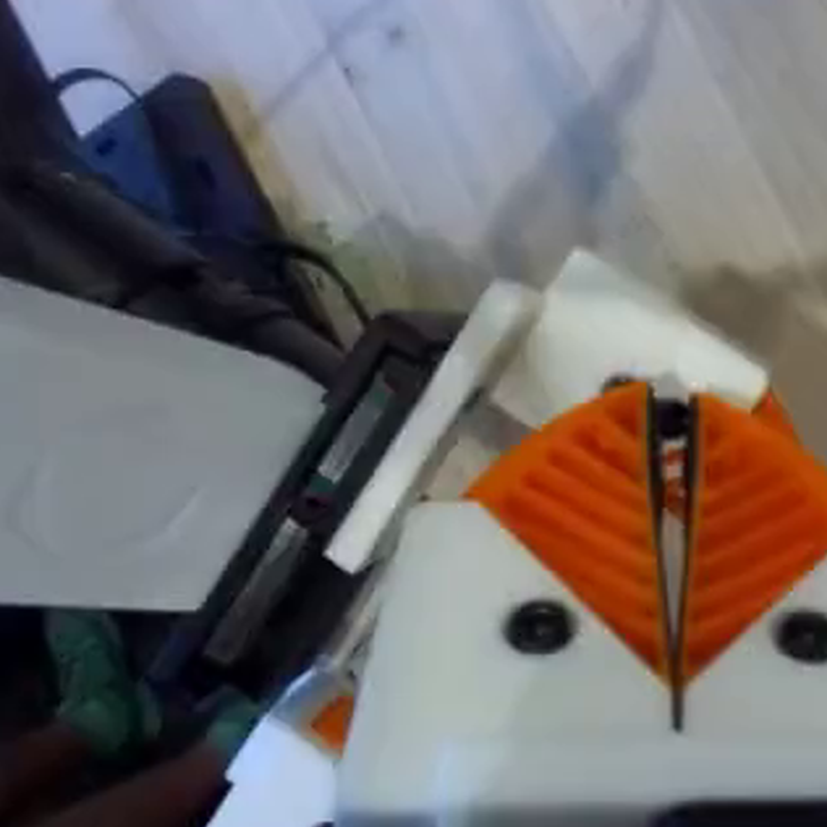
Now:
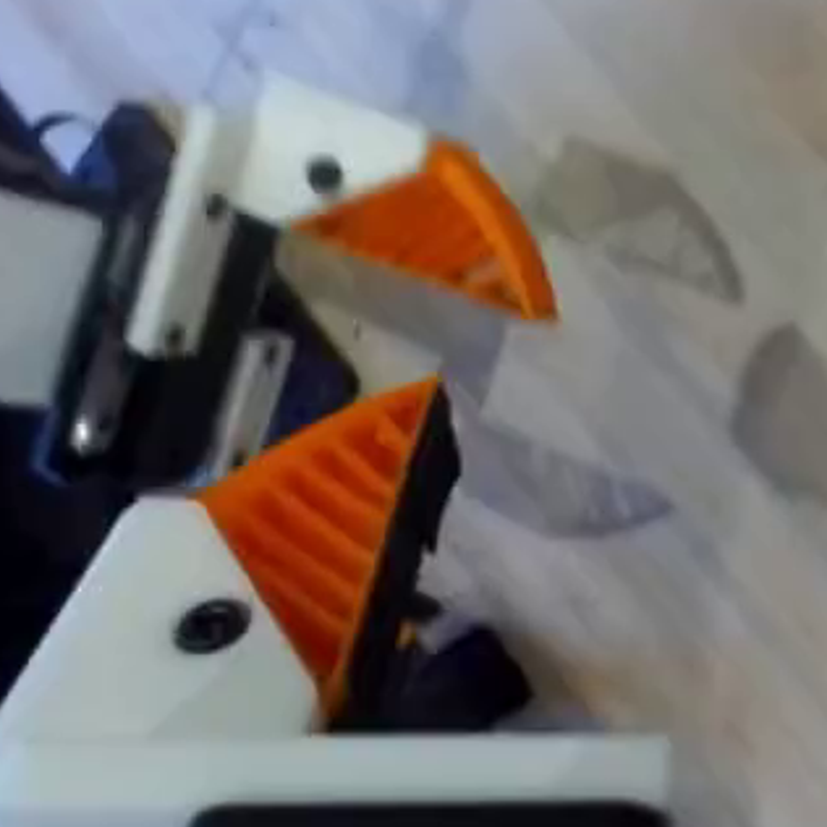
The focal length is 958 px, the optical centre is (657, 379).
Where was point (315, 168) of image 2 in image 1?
[612, 384]
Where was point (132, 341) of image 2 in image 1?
[334, 552]
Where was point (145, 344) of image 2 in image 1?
[354, 557]
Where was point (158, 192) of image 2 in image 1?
[409, 380]
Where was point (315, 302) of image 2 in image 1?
hidden
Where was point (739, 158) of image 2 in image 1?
out of view
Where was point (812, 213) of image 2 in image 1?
out of view
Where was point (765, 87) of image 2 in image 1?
out of view
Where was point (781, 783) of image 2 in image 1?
out of view
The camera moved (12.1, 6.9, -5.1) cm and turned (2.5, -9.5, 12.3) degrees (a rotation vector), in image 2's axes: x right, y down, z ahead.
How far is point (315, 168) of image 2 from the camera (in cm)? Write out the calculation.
In image 1: (612, 384)
Lens distortion: small
Corrected for the turn = (612, 384) rotated by (-2.5, 9.5, -12.3) degrees = (777, 418)
Parallax in x = 777 − 315 = 462 px
Pixels from centre = 777 − 657 = 120 px
Depth = (focal length × move right − pixels from centre × move ahead) ÷ parallax = (958 × 12.1 − 120 × (-5.1)) ÷ 462 = (11591.8 − (-612)) ÷ 462 = 12203.8 ÷ 462 = 26.4 cm
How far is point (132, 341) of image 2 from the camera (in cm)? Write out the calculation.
In image 1: (334, 552)
Lens distortion: small
Corrected for the turn = (334, 552) rotated by (-2.5, 9.5, -12.3) degrees = (546, 635)
Parallax in x = 546 − 132 = 414 px
Pixels from centre = 546 − 657 = -111 px
Depth = (focal length × move right − pixels from centre × move ahead) ÷ parallax = (958 × 12.1 − (-111) × (-5.1)) ÷ 414 = (11591.8 − 566.1) ÷ 414 = 11025.7 ÷ 414 = 26.6 cm
